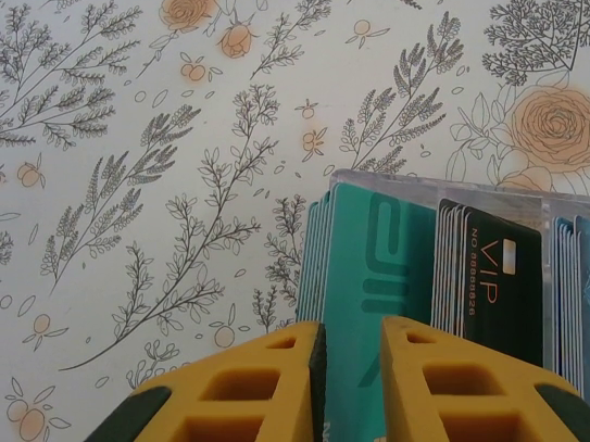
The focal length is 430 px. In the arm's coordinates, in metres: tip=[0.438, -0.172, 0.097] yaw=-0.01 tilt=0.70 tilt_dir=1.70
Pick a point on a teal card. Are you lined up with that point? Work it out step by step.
Teal card: pixel (383, 235)
Spot straight below the gripper: (363, 330)
Offset right in the image ≈ 0.006 m
Offset up in the image ≈ 0.027 m
Image right, in the arm's axes = (cos(yaw), sin(yaw)) = (cos(-0.01), sin(-0.01)) = (1.000, -0.010)
Image up, in the arm's axes = (-sin(yaw), cos(yaw)) = (0.010, 1.000)
Move = offset right × image right + offset up × image up = 0.006 × (1.000, -0.010) + 0.027 × (0.010, 1.000) = (0.006, 0.027) m
New position = tip + move = (0.438, -0.172) + (0.006, 0.027) = (0.444, -0.145) m
Distance to move = √(0.006² + 0.027²) = 0.028 m
Lined up (within 0.02 m)? 0.028 ≥ 0.02, so no
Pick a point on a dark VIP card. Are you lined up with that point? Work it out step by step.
Dark VIP card: pixel (503, 321)
Spot straight below the gripper: (363, 330)
Offset right in the image ≈ 0.042 m
Offset up in the image ≈ 0.000 m
Image right, in the arm's axes = (cos(yaw), sin(yaw)) = (cos(-0.01), sin(-0.01)) = (1.000, -0.010)
Image up, in the arm's axes = (-sin(yaw), cos(yaw)) = (0.010, 1.000)
Move = offset right × image right + offset up × image up = 0.042 × (1.000, -0.010) + 0.000 × (0.010, 1.000) = (0.042, 0.000) m
New position = tip + move = (0.438, -0.172) + (0.042, 0.000) = (0.480, -0.172) m
Distance to move = √(0.042² + 0.000²) = 0.042 m
Lined up (within 0.02 m)? 0.042 ≥ 0.02, so no
